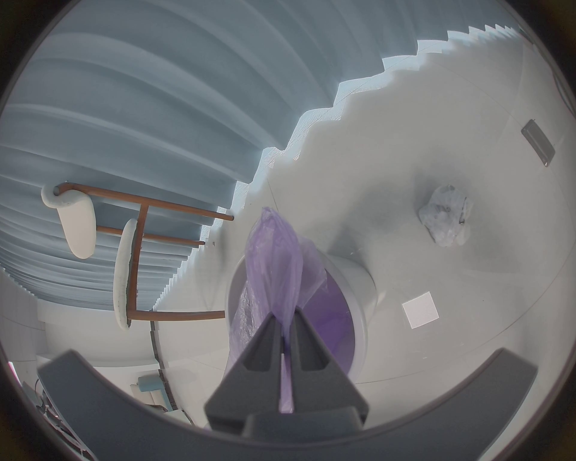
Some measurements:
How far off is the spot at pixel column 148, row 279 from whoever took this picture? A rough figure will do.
Approximately 109 cm.
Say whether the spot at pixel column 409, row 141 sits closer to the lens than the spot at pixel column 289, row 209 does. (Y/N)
Y.
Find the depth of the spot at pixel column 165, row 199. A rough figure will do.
Approximately 51 cm.
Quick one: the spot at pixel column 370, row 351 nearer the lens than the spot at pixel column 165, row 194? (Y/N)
Y.
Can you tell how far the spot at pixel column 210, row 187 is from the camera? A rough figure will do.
Approximately 59 cm.
